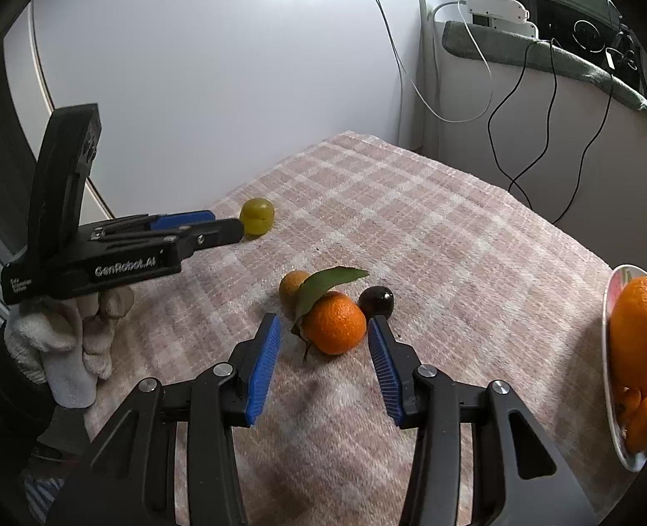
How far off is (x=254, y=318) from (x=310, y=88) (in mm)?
312

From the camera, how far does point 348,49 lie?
0.961ft

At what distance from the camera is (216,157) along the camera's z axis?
0.911ft

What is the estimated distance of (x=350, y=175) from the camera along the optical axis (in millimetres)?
270

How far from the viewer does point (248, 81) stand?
24.5 centimetres

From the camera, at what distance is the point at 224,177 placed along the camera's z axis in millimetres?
299

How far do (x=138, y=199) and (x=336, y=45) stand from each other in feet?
1.127

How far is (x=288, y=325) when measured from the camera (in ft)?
0.545

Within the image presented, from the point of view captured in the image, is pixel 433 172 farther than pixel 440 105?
No

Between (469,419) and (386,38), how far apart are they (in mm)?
514

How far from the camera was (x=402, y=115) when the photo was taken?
0.456m

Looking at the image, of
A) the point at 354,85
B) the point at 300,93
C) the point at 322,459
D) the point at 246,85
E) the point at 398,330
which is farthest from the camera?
the point at 354,85

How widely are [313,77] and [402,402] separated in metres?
0.378

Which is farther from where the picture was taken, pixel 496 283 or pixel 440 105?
pixel 440 105

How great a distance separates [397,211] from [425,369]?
0.171 m

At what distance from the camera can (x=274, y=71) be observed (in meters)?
0.256

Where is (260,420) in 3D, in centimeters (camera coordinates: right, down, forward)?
(-3.6, 9.1, 12.6)

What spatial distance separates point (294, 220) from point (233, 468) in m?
0.212

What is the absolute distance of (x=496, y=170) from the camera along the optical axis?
41.7cm

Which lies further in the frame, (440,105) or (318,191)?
(440,105)

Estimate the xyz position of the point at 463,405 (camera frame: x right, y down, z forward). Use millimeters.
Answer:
(45, 46, 64)

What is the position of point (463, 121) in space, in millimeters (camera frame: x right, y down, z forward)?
(268, -267, 384)

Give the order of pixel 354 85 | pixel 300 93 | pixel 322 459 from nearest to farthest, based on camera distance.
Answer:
pixel 322 459, pixel 300 93, pixel 354 85
